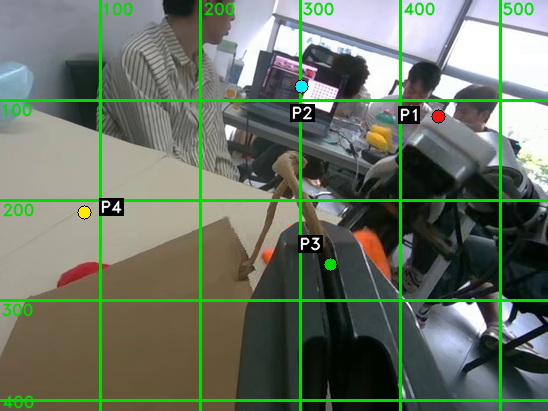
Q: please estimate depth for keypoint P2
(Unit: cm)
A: 129.0 centimetres.
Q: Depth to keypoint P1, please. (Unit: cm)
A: 22.0 centimetres.
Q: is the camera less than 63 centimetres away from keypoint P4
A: Yep.
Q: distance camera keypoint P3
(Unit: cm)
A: 7.3 centimetres.
